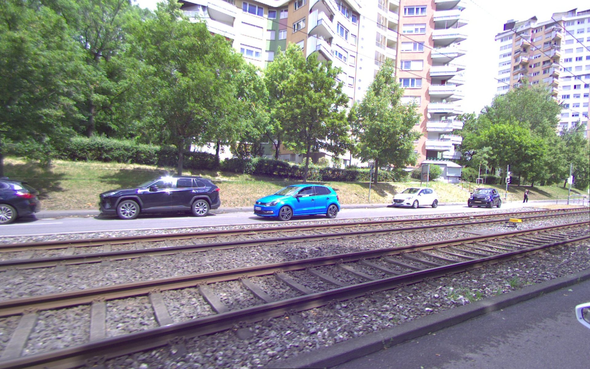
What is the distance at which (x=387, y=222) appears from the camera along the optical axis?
1216 cm

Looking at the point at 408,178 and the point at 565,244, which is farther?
the point at 408,178

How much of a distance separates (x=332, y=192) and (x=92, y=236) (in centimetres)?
904

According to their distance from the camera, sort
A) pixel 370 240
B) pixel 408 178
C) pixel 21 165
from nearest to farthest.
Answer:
pixel 370 240
pixel 21 165
pixel 408 178

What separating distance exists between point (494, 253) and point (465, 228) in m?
5.06

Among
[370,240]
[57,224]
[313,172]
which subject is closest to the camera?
[370,240]

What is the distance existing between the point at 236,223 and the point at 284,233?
5.61 ft

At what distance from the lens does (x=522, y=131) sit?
138ft

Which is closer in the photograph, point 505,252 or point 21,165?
point 505,252

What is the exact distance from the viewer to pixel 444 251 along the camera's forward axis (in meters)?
7.38

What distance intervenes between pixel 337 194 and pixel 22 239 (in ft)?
34.5

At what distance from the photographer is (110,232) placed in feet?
24.5

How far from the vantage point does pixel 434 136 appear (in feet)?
162

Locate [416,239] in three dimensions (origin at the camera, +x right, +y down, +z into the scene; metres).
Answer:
(3.40, 1.44, 8.63)

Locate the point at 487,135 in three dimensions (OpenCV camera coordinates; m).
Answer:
(27.49, -7.13, 43.72)

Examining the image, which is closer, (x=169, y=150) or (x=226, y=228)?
(x=226, y=228)

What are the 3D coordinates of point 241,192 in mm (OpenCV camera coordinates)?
(-3498, 363, 18850)

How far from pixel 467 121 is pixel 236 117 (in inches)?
2489

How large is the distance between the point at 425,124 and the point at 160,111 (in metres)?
42.6

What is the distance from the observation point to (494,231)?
9690 millimetres

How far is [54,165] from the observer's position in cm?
1865

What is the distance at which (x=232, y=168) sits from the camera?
26.0 m

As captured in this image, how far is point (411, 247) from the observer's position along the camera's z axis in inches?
292
